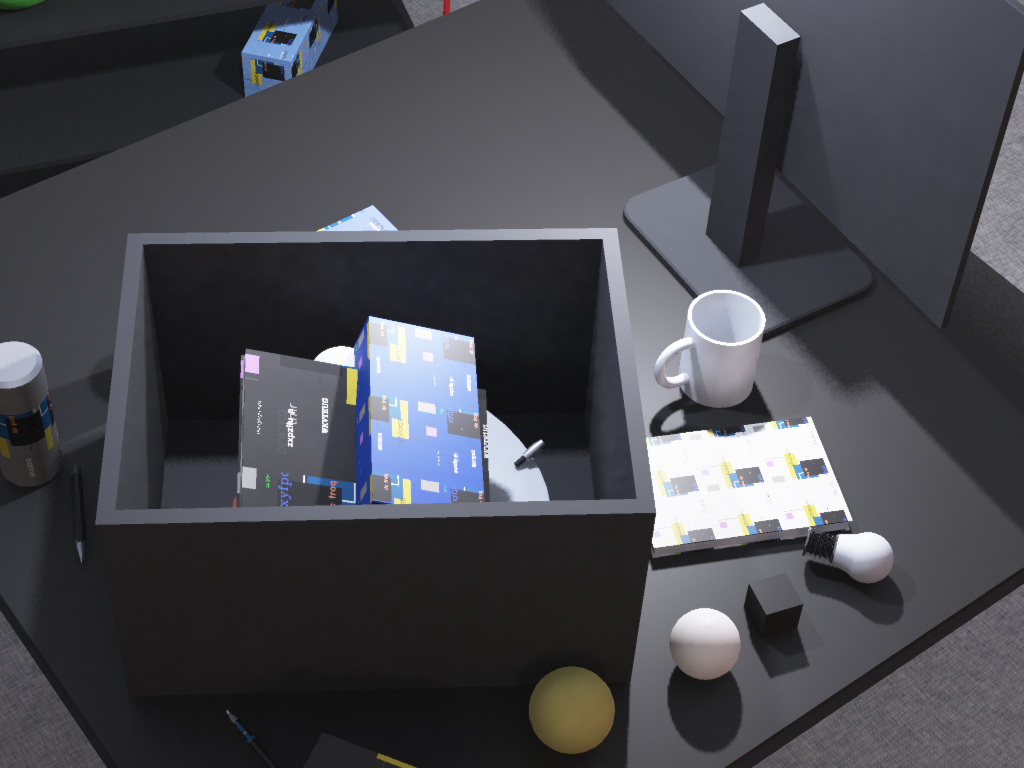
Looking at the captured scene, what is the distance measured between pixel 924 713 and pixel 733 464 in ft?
2.578

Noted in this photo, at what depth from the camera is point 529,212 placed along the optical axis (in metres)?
1.908

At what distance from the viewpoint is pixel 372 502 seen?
1.390m

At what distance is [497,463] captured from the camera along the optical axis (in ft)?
5.299

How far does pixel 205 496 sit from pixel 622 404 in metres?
0.406

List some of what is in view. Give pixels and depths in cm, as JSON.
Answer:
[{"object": "ball", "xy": [571, 710], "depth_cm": 144.4}, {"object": "bulb", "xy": [853, 554], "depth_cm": 158.9}]

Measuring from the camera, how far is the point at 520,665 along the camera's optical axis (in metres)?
1.509

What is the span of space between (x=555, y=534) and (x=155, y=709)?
0.365 m

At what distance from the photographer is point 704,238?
1877 millimetres

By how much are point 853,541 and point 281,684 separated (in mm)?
488

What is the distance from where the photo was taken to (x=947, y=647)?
238.7 cm

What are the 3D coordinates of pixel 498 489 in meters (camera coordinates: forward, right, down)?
(1.599, -0.011, 0.089)

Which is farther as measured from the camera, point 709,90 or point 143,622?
point 709,90

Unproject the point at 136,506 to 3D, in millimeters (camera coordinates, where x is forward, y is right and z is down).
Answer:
(1472, -290, 95)

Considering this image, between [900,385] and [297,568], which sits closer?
[297,568]

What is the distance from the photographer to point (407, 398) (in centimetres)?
146.3

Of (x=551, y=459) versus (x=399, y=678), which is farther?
(x=551, y=459)

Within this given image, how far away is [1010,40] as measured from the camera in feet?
4.683
